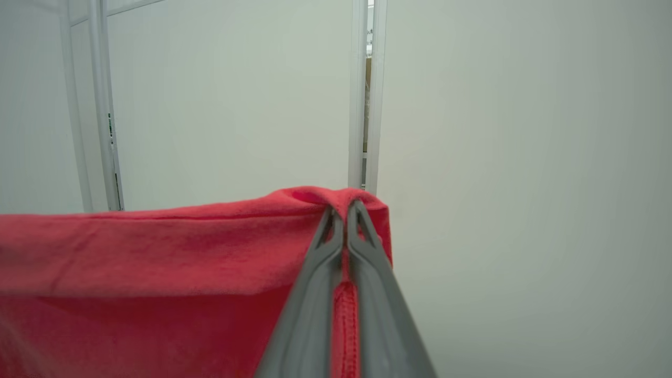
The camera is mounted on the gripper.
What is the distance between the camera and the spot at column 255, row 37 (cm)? Approximately 73.8 cm.
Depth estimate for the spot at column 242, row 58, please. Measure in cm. Its depth is about 76.0 cm.
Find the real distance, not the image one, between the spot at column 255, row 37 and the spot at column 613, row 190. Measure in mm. Approximately 938 mm.
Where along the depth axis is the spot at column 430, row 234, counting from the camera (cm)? It's roughly 64.2 cm from the lens.
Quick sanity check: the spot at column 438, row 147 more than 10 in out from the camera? Yes
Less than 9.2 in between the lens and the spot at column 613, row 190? No
